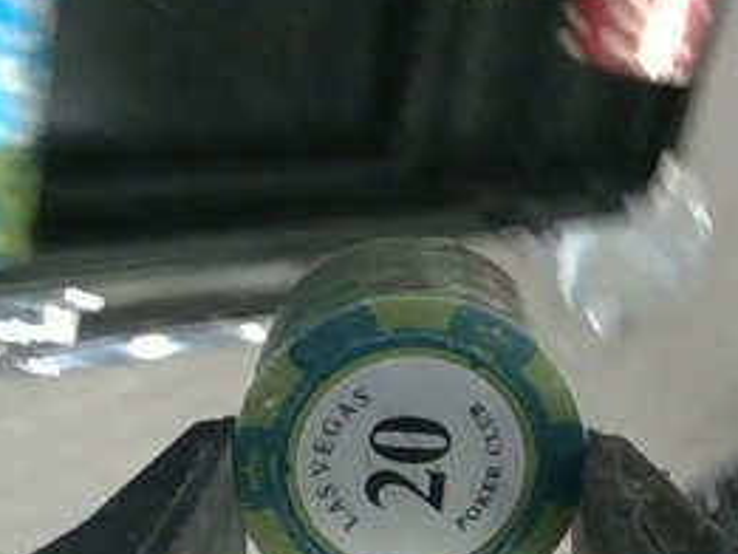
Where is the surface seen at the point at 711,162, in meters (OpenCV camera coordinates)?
(0.125, -0.042, 0.439)

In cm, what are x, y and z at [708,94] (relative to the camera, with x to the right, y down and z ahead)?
(11.8, -6.3, 42.0)

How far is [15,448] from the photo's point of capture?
0.31m

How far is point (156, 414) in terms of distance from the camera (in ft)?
1.08

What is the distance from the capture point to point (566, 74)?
357 millimetres

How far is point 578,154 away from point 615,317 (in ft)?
0.31

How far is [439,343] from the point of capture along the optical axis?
0.13 metres

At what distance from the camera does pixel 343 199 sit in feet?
0.95

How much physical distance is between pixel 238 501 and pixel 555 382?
0.120 feet

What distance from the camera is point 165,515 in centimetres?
10.5

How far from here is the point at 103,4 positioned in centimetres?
26.2

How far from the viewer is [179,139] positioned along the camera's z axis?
0.29m

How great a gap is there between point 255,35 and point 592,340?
0.20m

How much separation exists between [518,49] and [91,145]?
0.12m

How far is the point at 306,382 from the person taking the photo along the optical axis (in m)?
0.13

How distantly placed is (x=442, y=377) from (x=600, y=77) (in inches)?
9.59

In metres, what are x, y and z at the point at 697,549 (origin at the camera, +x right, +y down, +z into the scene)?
(0.026, 0.022, 0.096)

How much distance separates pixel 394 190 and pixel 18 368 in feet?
0.33
